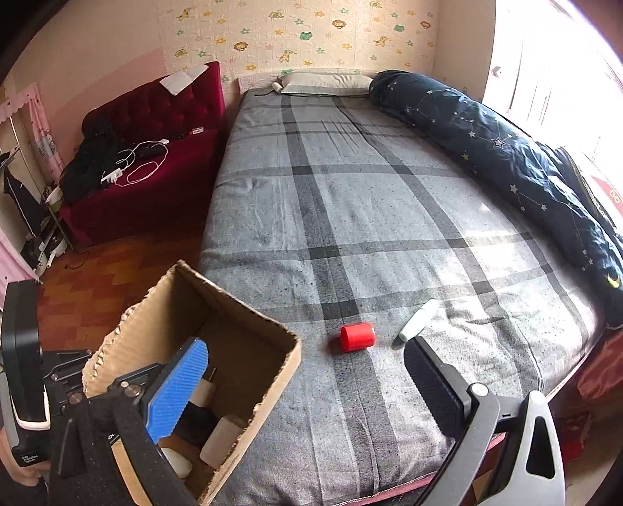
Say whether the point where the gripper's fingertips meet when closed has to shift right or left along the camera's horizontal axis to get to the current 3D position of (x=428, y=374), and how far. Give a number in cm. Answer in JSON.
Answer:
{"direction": "right", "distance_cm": 4.8}

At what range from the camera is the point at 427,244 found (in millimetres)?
442

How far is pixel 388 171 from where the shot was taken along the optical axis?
0.62 m

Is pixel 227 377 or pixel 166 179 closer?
pixel 227 377

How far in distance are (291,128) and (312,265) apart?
2.274ft

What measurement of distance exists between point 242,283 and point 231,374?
187 mm

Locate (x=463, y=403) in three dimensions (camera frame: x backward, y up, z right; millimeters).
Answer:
(-58, -44, 52)

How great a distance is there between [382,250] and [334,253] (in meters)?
0.09

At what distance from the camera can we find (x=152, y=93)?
1.05 m

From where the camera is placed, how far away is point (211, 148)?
1.16 meters

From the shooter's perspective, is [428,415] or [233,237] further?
[233,237]

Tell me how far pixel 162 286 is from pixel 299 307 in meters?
0.22

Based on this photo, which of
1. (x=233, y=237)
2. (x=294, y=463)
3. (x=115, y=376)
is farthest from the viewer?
(x=233, y=237)

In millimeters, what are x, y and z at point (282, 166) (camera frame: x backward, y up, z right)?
(-620, 287, -70)

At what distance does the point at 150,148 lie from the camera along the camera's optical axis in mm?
1145

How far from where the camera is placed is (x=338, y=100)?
1134mm

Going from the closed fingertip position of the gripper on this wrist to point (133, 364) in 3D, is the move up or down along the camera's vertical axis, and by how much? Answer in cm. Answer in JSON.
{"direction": "down", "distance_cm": 4.5}

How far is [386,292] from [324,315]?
0.11 metres

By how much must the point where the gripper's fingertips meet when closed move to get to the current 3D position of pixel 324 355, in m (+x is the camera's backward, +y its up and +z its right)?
(-0.180, -0.078, 0.022)

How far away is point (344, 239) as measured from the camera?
444mm

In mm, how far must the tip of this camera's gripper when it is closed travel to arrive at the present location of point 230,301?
67

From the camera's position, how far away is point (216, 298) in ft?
0.60

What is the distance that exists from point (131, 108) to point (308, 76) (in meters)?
1.27

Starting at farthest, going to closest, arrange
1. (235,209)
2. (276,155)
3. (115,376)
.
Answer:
(276,155) > (235,209) > (115,376)

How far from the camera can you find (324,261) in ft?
1.35

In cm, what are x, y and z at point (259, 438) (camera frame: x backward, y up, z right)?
(-22.9, -19.8, -5.6)

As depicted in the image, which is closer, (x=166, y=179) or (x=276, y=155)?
(x=276, y=155)
